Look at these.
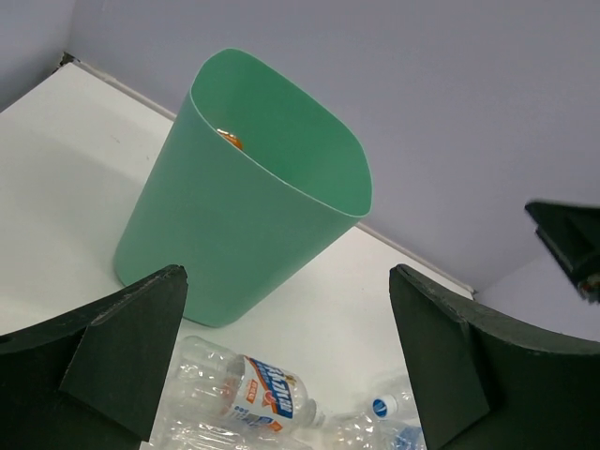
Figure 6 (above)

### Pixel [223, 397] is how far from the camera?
Its depth is about 37.7 cm.

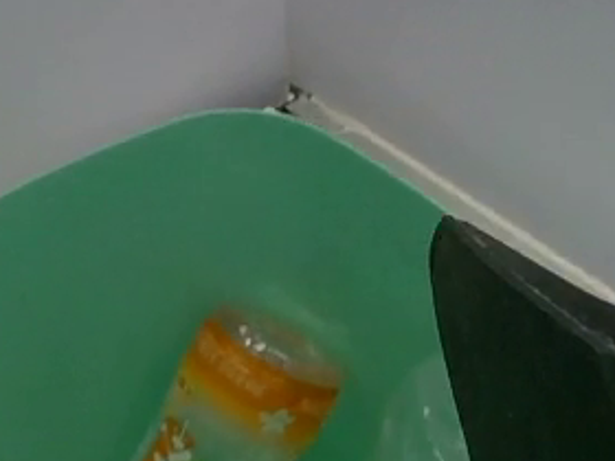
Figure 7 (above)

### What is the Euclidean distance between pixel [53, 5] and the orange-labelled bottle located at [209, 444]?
Somewhere around 32.0 cm.

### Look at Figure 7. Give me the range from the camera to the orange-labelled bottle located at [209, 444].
It's 35.5 cm away.

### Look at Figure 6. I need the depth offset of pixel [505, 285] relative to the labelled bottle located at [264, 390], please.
66.7 cm.

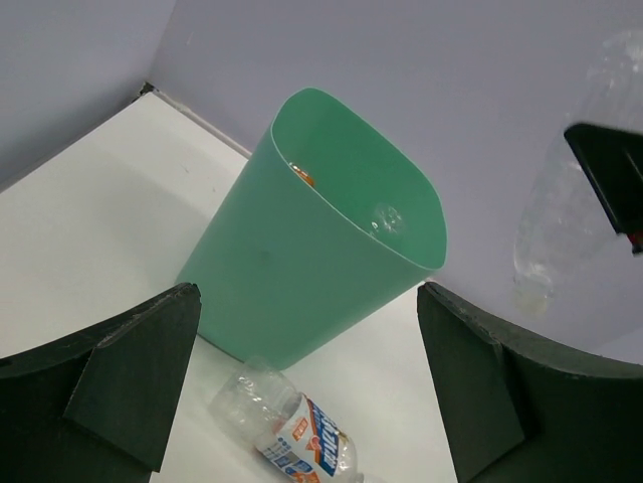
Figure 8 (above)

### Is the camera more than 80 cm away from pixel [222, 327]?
no

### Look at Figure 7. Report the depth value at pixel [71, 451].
Depth: 37.2 cm.

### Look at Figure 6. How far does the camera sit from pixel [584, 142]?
It's 77.0 cm away.

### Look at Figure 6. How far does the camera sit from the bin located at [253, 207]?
It's about 31.6 cm away.

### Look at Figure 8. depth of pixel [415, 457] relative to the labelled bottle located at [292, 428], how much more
Pixel [415, 457] sits 15.2 cm further back.

